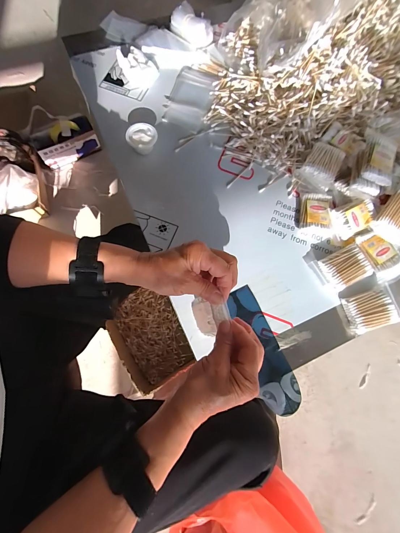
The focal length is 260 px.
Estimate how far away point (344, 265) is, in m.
0.421
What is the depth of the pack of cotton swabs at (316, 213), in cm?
45.5
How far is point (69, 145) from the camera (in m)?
0.909
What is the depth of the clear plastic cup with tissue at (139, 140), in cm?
47.4
